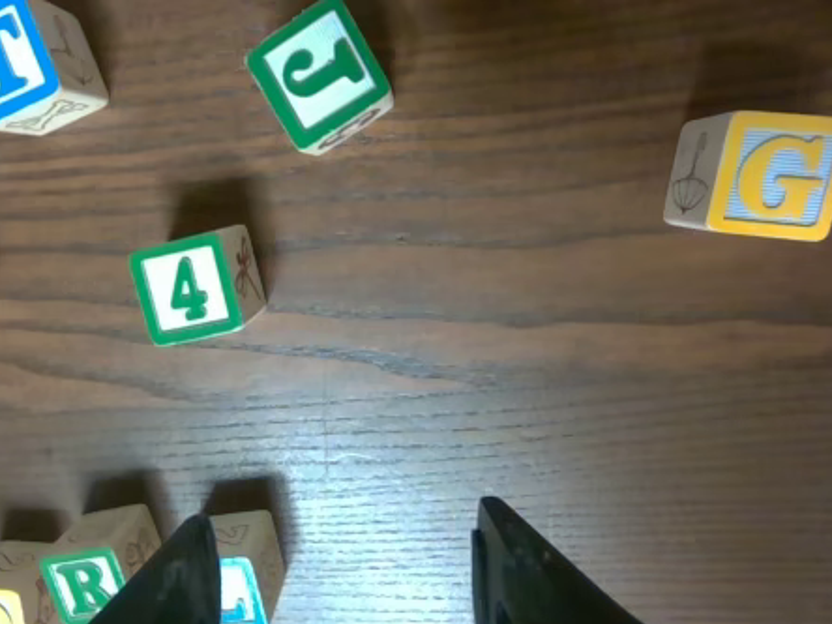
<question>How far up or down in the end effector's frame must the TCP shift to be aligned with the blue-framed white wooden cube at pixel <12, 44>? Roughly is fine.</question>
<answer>up by 0.08 metres</answer>
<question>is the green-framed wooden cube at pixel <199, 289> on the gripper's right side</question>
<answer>no</answer>
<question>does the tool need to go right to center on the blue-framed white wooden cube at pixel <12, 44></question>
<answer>no</answer>
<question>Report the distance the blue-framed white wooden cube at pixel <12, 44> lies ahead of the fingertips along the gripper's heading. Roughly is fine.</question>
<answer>0.12 metres</answer>
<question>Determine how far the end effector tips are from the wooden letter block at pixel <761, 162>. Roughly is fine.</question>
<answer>0.14 metres</answer>
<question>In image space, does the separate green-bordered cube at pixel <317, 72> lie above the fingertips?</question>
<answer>yes</answer>
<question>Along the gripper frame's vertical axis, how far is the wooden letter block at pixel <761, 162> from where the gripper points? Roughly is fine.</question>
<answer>up by 0.05 metres</answer>
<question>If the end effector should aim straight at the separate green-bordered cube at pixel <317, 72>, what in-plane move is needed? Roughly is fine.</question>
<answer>left by 0.00 metres; up by 0.07 metres</answer>
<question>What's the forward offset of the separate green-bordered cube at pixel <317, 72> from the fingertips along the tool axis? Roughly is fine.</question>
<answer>0.10 metres</answer>
